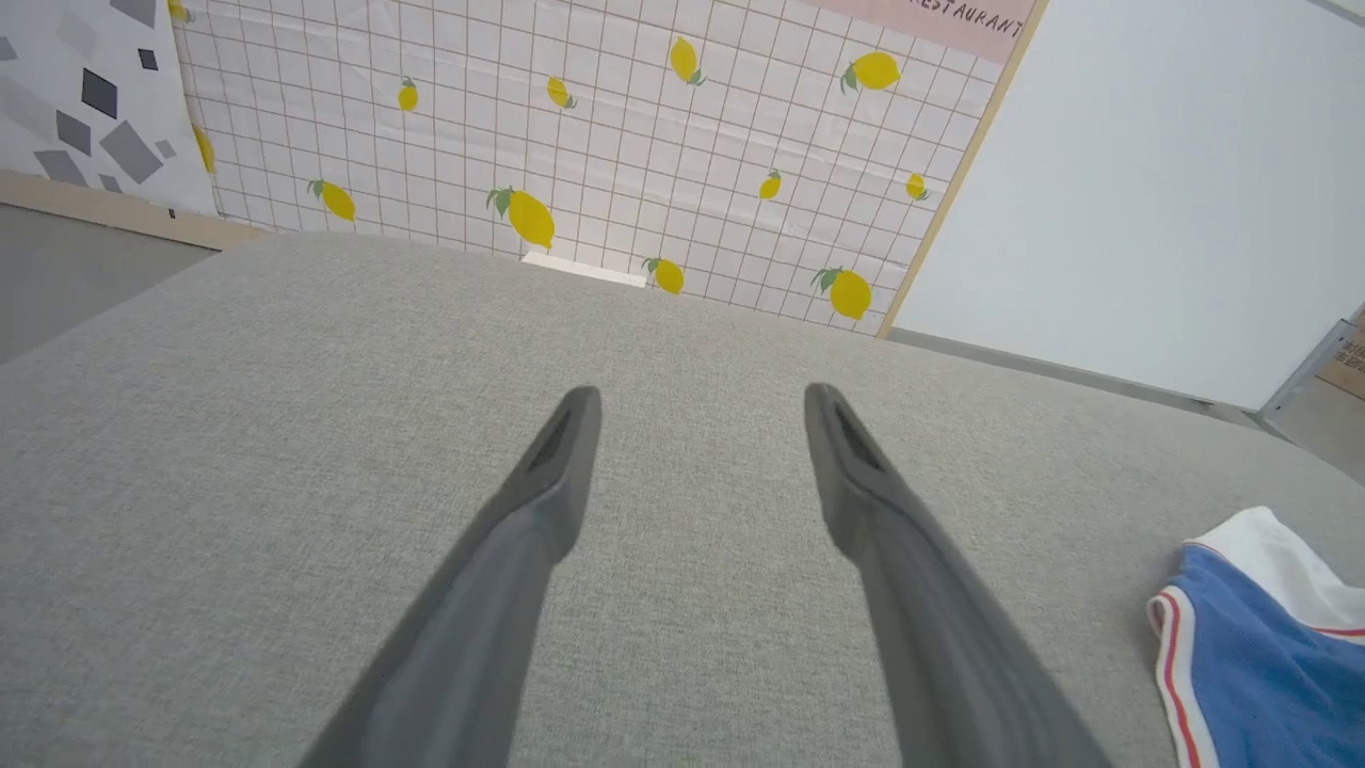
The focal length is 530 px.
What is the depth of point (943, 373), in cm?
39.3
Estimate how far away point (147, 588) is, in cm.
16.4
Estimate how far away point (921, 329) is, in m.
1.071
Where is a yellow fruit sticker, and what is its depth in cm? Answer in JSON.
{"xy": [524, 209], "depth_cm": 82.2}
